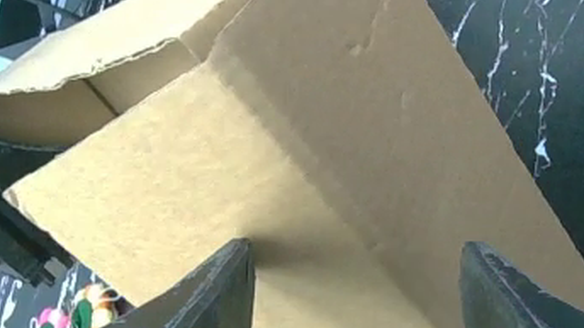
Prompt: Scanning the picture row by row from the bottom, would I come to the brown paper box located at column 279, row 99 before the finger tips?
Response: No.

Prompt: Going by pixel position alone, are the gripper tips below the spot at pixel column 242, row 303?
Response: No.

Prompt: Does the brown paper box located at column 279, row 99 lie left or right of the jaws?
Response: Should be left.

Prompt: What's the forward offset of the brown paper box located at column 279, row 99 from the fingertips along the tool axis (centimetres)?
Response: About 1.4 centimetres, forward only.

